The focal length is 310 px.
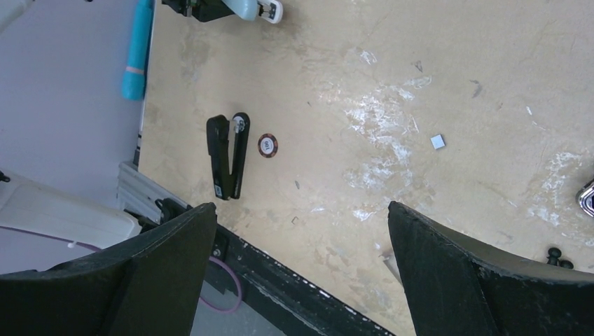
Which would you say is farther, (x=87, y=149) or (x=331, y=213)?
(x=87, y=149)

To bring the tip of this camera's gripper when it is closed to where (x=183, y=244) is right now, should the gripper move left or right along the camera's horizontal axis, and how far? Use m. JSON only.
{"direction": "left", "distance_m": 0.041}

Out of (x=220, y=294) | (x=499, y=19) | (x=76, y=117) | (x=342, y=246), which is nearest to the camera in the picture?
(x=499, y=19)

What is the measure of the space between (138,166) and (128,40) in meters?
0.289

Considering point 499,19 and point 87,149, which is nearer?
point 499,19

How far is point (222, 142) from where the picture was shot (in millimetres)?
482

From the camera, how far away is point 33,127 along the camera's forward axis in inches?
22.95

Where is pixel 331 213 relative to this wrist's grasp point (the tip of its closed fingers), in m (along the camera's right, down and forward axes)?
(0.045, 0.034, 0.303)

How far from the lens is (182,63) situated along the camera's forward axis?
0.597 m

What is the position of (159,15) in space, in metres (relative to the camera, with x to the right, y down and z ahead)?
(-0.296, -0.324, 0.623)

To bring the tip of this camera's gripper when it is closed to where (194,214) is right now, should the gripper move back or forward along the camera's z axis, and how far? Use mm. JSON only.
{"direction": "back", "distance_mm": 25}

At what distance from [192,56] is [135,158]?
1.088ft

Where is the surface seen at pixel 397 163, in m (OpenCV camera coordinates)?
(0.122, -0.011, 0.392)

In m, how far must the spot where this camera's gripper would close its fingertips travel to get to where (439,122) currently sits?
0.281

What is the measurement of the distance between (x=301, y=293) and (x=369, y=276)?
0.127 meters

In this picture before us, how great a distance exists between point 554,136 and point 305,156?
298 mm

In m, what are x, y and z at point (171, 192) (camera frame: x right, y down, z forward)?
(-0.283, 0.043, 0.657)

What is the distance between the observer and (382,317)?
0.425 meters

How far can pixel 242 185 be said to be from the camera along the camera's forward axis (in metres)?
0.543

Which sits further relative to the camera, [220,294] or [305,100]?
[220,294]

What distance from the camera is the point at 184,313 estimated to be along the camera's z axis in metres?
0.111

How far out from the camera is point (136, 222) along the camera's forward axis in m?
0.496

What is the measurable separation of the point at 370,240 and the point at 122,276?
382 mm

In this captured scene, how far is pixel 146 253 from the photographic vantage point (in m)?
0.085

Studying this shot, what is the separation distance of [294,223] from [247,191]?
0.108 metres

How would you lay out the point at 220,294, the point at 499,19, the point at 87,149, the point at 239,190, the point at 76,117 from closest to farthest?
the point at 499,19, the point at 239,190, the point at 220,294, the point at 76,117, the point at 87,149

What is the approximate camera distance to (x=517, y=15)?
1.017ft
